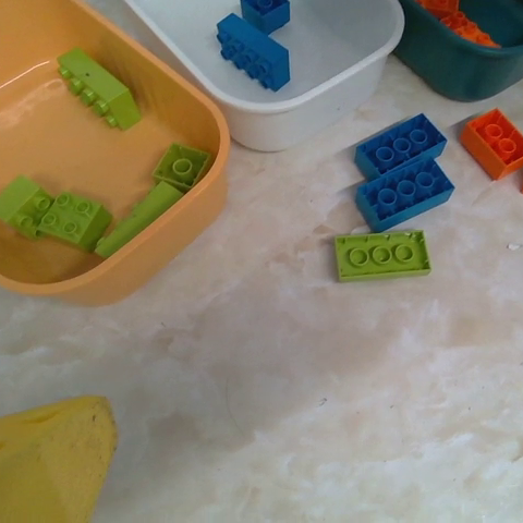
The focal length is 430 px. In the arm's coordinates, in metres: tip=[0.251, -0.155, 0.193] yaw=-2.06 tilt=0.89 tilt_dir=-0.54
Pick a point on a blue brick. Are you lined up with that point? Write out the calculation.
Blue brick: pixel (248, 48)
Spot straight below the gripper: (309, 447)
Offset right in the picture ~ -0.054 m
Offset up in the picture ~ 0.292 m
Picture right, in the arm's axes = (cos(yaw), sin(yaw)) = (cos(-2.06), sin(-2.06)) = (-0.470, -0.883)
Picture up, in the arm's axes = (-sin(yaw), cos(yaw)) = (0.883, -0.470)
Move = offset right * picture right + offset up * picture up = -0.054 * (-0.470, -0.883) + 0.292 * (0.883, -0.470) = (0.283, -0.090) m
Goal = tip + move = (0.251, -0.155) + (0.283, -0.090) = (0.534, -0.245) m
Distance to move = sqrt(0.283**2 + (-0.090)**2) = 0.297 m
Lined up (within 0.02 m)? 0.297 >= 0.02, so no
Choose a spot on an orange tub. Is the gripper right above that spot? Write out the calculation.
Orange tub: pixel (43, 136)
Spot straight below the gripper: (309, 447)
Offset right in the picture ~ -0.212 m
Offset up in the picture ~ 0.222 m
Picture right, in the arm's axes = (cos(yaw), sin(yaw)) = (cos(-2.06), sin(-2.06)) = (-0.470, -0.883)
Picture up, in the arm's axes = (-sin(yaw), cos(yaw)) = (0.883, -0.470)
Move = offset right * picture right + offset up * picture up = -0.212 * (-0.470, -0.883) + 0.222 * (0.883, -0.470) = (0.296, 0.083) m
Goal = tip + move = (0.251, -0.155) + (0.296, 0.083) = (0.547, -0.072) m
Distance to move = sqrt(0.296**2 + 0.083**2) = 0.307 m
Lined up (within 0.02 m)? 0.307 >= 0.02, so no
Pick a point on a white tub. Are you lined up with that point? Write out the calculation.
White tub: pixel (338, 40)
Spot straight below the gripper: (309, 447)
Offset right in the picture ~ 0.019 m
Offset up in the picture ~ 0.334 m
Picture right, in the arm's axes = (cos(yaw), sin(yaw)) = (cos(-2.06), sin(-2.06)) = (-0.470, -0.883)
Picture up, in the arm's axes = (-sin(yaw), cos(yaw)) = (0.883, -0.470)
Move = offset right * picture right + offset up * picture up = 0.019 * (-0.470, -0.883) + 0.334 * (0.883, -0.470) = (0.286, -0.174) m
Goal = tip + move = (0.251, -0.155) + (0.286, -0.174) = (0.537, -0.329) m
Distance to move = sqrt(0.286**2 + (-0.174)**2) = 0.335 m
Lined up (within 0.02 m)? 0.335 >= 0.02, so no
